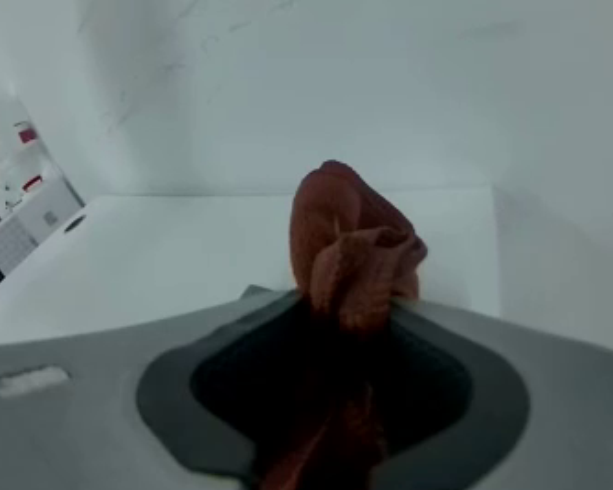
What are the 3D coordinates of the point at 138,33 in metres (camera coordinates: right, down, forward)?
(-0.204, -0.228, 0.231)

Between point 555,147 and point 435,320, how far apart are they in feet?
0.510

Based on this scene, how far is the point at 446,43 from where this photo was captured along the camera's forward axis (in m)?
0.122

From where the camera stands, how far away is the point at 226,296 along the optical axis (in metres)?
0.226

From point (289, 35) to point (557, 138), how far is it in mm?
205

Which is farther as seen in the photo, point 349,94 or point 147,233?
point 147,233

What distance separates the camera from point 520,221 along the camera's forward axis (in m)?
0.191

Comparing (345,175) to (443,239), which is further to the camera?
(443,239)

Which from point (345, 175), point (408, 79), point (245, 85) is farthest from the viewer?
point (245, 85)

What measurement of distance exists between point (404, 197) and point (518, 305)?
0.624 ft

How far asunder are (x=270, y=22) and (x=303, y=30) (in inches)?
1.17

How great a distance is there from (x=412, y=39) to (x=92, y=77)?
1.682ft

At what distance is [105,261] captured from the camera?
1.211 ft

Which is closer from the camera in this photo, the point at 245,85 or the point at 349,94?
the point at 349,94

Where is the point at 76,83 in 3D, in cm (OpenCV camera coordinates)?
(-47.5, -28.5, 40.3)

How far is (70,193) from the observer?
1.167 m

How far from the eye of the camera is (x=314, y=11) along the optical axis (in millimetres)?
142

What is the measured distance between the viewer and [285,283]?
0.209 metres

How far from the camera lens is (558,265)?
204mm

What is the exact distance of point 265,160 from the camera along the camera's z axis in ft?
0.915

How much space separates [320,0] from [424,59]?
82 mm

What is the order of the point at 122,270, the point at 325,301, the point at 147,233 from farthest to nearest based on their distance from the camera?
the point at 147,233, the point at 122,270, the point at 325,301

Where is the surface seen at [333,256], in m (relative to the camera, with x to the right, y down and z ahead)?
(0.010, 0.004, 0.103)
